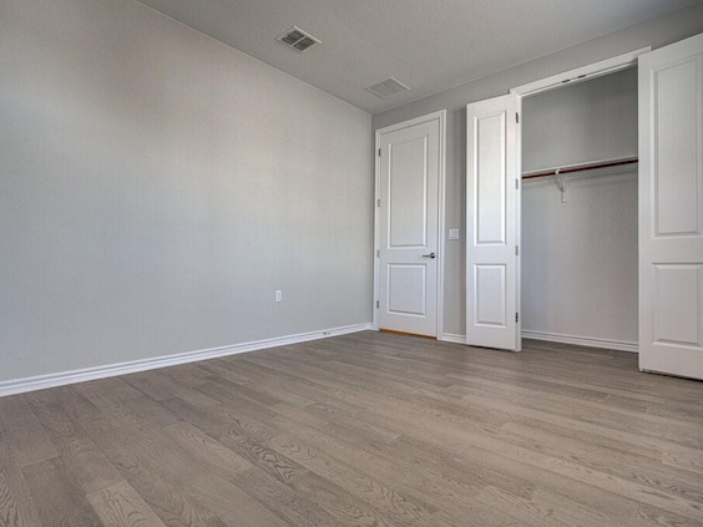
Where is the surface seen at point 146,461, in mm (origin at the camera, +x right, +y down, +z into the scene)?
(-817, 789, 1467)

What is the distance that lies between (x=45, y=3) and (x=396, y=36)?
99.6 inches

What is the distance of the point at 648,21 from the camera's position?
3037 mm

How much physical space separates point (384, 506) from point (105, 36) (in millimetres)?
3296

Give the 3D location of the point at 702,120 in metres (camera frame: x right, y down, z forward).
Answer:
(2.45, -1.00, 2.69)

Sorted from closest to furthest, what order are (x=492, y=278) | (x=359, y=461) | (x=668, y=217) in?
(x=359, y=461), (x=668, y=217), (x=492, y=278)

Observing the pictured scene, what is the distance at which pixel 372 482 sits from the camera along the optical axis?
1.35m

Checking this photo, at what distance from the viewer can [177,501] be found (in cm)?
122

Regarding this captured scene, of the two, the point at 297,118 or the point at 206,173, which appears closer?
the point at 206,173

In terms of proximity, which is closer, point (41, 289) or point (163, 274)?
point (41, 289)

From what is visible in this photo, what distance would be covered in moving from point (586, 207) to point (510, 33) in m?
1.94

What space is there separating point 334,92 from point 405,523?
4.18m

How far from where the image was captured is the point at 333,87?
4.16 meters

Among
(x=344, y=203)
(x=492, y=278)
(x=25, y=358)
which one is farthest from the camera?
(x=344, y=203)

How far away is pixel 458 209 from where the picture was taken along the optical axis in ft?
13.5

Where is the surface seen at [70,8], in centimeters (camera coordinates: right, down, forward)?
(-186, -169, 243)

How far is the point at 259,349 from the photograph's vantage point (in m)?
3.52

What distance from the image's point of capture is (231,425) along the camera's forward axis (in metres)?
1.82

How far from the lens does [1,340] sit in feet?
7.14

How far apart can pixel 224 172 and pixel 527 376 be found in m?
2.95

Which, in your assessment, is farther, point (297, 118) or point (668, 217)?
point (297, 118)

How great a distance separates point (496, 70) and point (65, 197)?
3929 mm

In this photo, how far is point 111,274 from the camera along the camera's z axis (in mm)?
2610
